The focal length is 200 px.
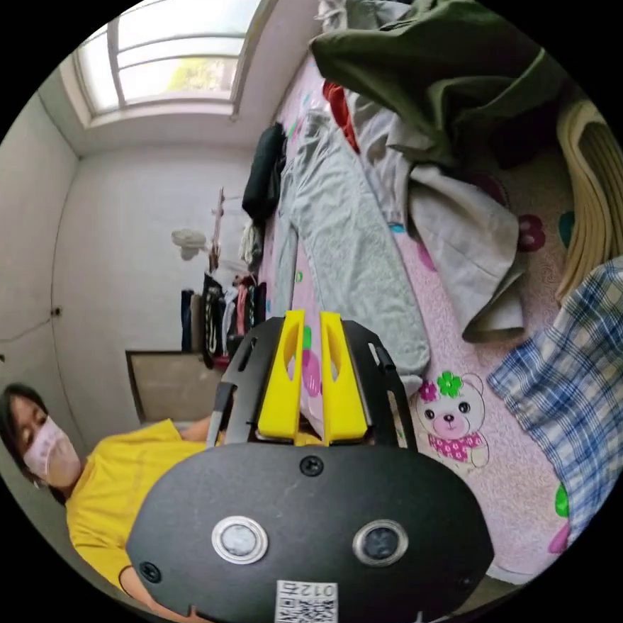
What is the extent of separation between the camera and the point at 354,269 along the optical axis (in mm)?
389

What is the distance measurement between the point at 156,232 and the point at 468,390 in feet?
8.151

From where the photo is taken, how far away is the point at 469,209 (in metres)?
0.148

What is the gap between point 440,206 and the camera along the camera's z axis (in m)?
0.188

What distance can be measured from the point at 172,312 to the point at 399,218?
2.198m

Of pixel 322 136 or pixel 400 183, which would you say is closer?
pixel 400 183

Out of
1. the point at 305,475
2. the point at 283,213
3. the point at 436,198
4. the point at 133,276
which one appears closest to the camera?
the point at 305,475

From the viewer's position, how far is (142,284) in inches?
64.27

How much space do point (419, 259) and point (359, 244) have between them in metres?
0.138

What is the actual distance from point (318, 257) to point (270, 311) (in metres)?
0.591

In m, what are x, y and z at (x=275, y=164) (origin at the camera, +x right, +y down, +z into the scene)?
(-0.199, -0.816, 0.925)

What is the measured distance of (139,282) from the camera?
1.613 m

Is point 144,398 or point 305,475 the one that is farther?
point 144,398

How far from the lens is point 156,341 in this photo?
5.734ft

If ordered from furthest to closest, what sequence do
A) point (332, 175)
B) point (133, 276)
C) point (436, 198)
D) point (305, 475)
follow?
1. point (133, 276)
2. point (332, 175)
3. point (436, 198)
4. point (305, 475)

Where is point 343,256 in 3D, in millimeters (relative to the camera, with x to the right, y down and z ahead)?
(72, -122, 434)

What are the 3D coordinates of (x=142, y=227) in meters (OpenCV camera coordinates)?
(-1.800, -0.899, 1.546)

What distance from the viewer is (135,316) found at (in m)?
1.636

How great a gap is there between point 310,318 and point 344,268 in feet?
0.655

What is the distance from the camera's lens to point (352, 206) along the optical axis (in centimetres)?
38.1

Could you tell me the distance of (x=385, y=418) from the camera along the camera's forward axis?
0.202 feet

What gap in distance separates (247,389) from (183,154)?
2812mm

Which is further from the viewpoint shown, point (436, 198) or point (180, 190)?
point (180, 190)
